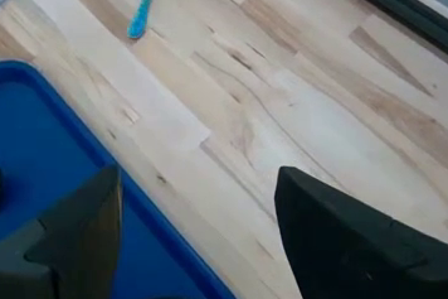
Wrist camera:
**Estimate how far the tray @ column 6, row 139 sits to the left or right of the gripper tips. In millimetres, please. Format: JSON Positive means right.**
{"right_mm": -202}

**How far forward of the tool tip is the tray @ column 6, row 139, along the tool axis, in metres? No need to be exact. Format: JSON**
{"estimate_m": 0.36}

